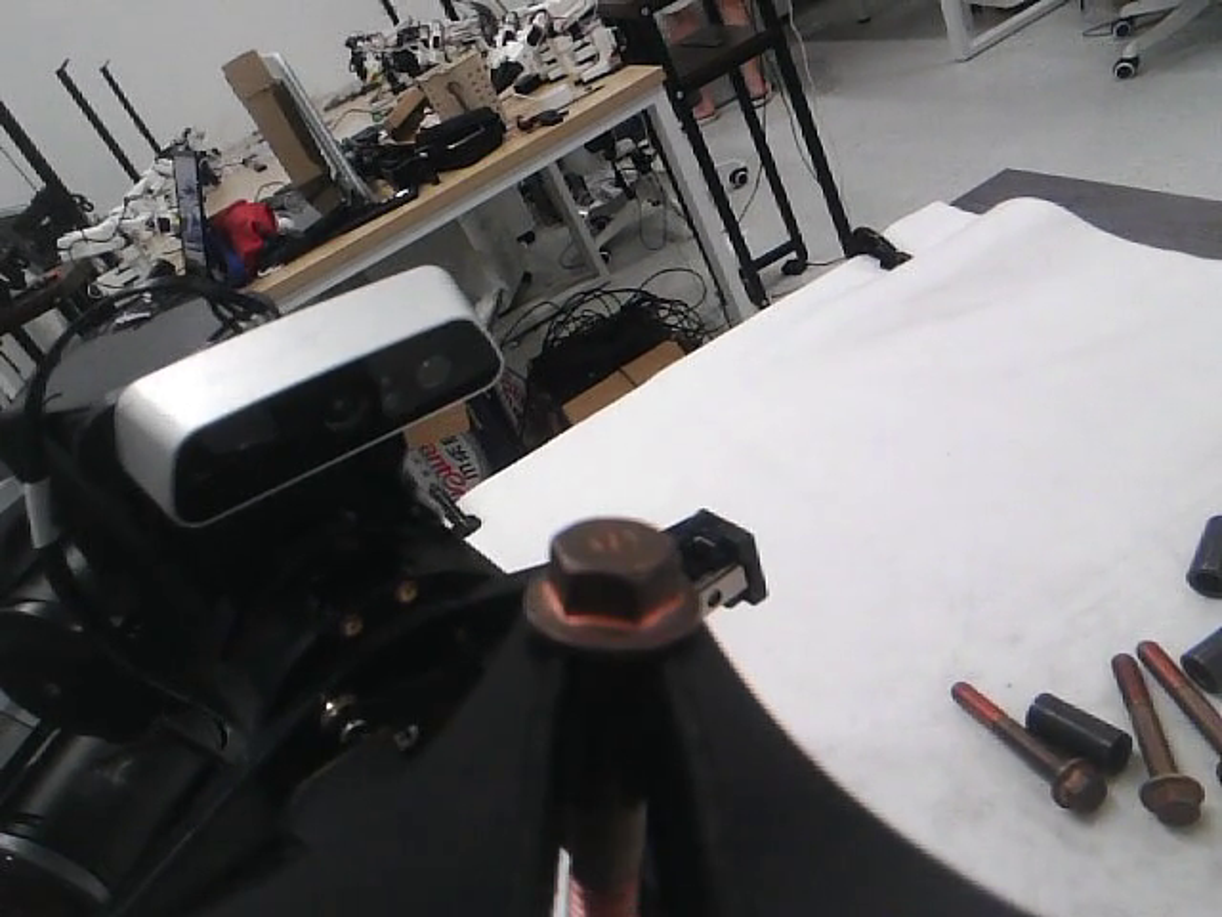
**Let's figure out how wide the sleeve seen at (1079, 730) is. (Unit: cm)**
1.8 centimetres

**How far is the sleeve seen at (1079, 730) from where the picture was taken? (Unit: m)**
0.359 metres

